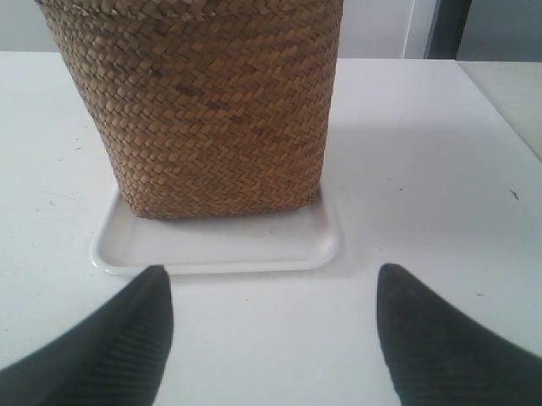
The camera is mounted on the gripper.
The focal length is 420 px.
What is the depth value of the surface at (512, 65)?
659 millimetres
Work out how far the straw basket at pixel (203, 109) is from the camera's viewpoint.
277 millimetres
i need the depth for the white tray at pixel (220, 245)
352 millimetres
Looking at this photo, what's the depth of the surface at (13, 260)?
339 millimetres
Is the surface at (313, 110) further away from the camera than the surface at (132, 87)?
yes
